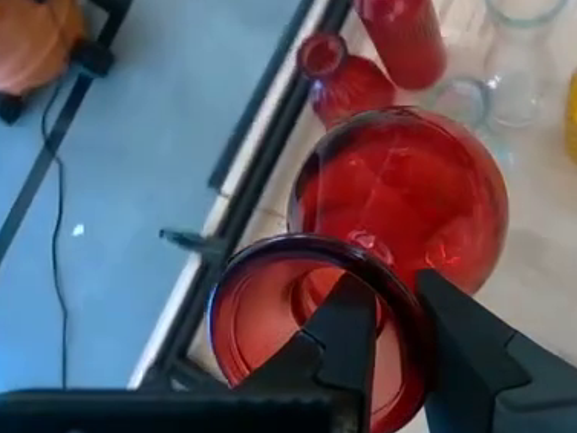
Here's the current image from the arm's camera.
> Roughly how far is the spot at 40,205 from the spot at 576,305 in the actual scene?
1.84 metres
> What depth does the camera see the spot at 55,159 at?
1.85 metres
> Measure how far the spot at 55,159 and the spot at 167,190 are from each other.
0.50 metres
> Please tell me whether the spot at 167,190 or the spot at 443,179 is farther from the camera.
the spot at 167,190
